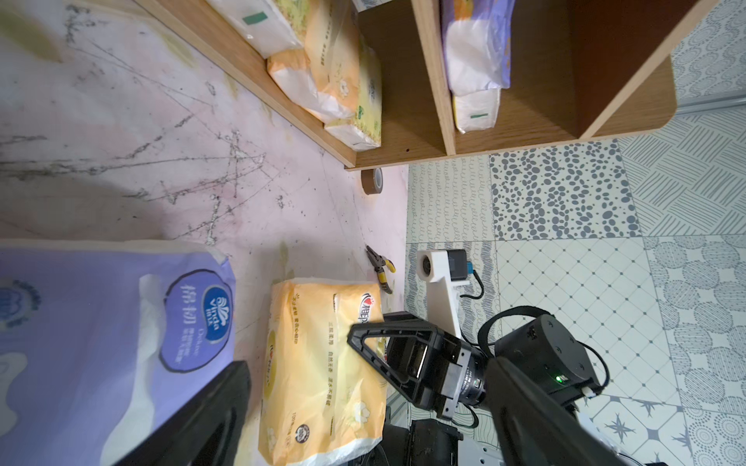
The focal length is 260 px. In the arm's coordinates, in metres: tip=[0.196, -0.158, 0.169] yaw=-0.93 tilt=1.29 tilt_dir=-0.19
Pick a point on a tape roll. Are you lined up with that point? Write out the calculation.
Tape roll: at (371, 177)
Going straight down, the gripper lands at: (198, 355)
Offset right in the picture ≈ 0.329 m
Offset up in the picture ≈ 0.226 m
Picture right, in the arm's axes = (cos(yaw), sin(yaw)) = (cos(-0.93), sin(-0.93)) = (0.598, -0.802)
Picture up, in the arm's axes = (-sin(yaw), cos(yaw)) = (0.802, 0.598)
Move = offset right × picture right + offset up × picture up = 0.329 × (0.598, -0.802) + 0.226 × (0.802, 0.598) = (0.378, -0.129) m
New position = tip + move = (0.196, -0.158) + (0.378, -0.129) = (0.574, -0.287) m
Distance to move = √(0.378² + (-0.129)²) = 0.399 m
Lined up (within 0.02 m)? 0.399 ≥ 0.02, so no
